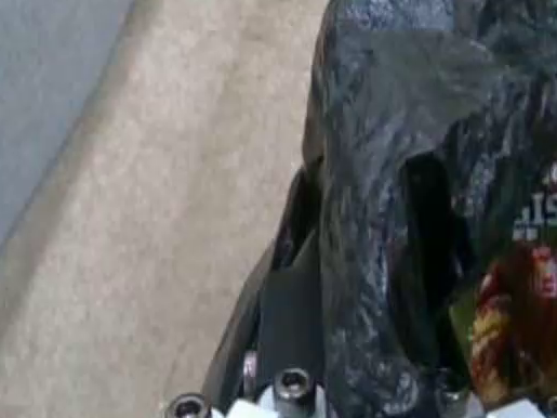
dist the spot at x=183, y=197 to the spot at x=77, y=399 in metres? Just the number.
0.161
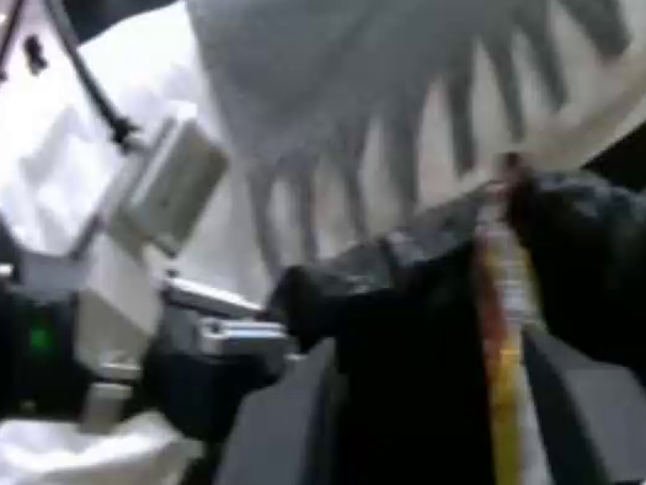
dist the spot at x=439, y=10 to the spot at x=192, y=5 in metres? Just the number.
0.235
